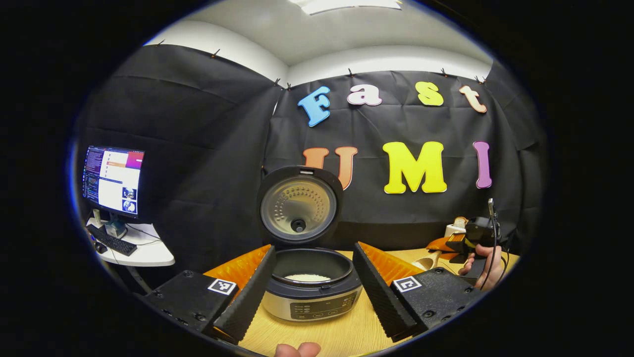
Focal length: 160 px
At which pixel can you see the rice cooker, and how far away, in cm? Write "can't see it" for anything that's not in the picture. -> x=312, y=292, 19.3 cm
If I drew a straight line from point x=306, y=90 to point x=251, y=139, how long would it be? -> Approximately 62.5 cm.
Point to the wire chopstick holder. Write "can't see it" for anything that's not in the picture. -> can't see it
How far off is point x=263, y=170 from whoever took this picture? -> Approximately 101.7 cm.
